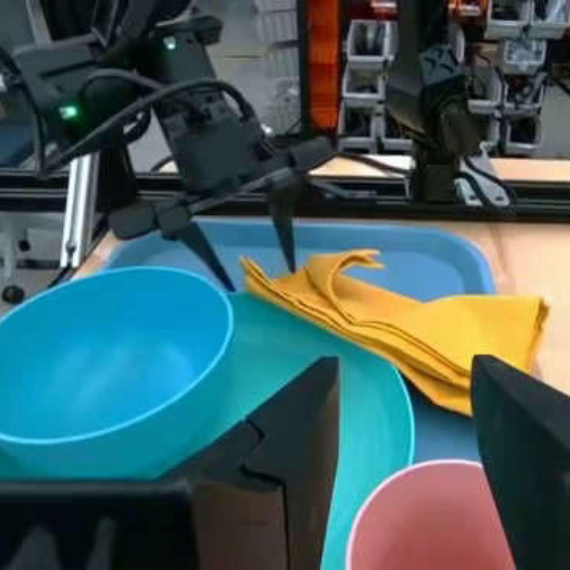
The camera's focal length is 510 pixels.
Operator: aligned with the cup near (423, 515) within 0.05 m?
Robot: nope
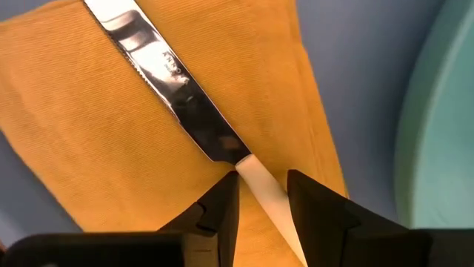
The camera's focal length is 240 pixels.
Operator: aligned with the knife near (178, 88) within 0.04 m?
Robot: nope
